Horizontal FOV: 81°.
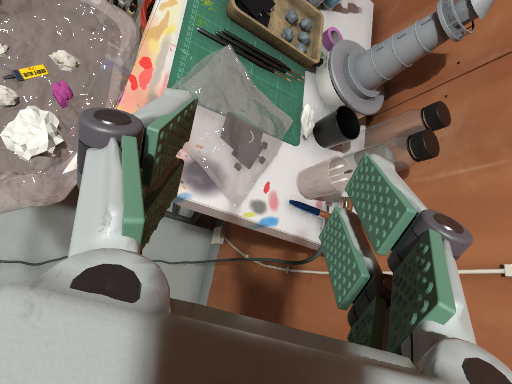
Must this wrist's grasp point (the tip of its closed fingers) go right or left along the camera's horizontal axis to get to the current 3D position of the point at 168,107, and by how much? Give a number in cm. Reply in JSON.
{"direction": "left", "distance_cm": 3.3}

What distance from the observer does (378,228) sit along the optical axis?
0.347 feet

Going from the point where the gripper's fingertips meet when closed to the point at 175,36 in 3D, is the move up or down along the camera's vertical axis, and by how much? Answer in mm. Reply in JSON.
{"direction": "up", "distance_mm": 208}

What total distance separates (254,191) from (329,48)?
34.4cm

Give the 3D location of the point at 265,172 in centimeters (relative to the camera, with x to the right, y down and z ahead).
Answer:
(1.4, -2.9, 44.0)

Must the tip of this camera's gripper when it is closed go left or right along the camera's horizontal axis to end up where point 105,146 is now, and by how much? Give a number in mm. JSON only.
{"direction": "left", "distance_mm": 42}

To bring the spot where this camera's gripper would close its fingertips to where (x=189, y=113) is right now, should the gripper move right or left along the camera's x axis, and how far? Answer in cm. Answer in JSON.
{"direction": "left", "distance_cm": 2.9}

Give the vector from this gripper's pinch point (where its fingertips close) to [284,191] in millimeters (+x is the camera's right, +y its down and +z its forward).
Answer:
(39, 1, 324)

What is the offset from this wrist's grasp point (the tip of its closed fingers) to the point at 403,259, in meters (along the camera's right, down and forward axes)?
(0.043, 0.023, -0.035)

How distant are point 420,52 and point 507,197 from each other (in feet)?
0.772

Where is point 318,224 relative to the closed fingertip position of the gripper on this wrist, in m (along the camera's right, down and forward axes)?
(0.096, 0.054, 0.349)

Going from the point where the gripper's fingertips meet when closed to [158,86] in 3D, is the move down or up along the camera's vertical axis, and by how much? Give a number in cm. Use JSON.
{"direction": "up", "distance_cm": 13.1}

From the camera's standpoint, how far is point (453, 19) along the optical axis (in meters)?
0.401

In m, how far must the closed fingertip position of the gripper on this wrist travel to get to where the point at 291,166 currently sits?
0.347

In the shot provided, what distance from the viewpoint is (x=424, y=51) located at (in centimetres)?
44.1

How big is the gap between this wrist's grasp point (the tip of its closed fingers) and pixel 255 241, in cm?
72.3

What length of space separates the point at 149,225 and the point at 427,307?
88 millimetres

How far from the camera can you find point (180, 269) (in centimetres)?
102.2

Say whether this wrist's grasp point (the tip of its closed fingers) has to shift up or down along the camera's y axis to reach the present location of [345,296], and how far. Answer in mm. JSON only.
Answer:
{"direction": "down", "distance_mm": 42}

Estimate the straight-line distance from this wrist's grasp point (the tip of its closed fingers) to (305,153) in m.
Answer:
0.377
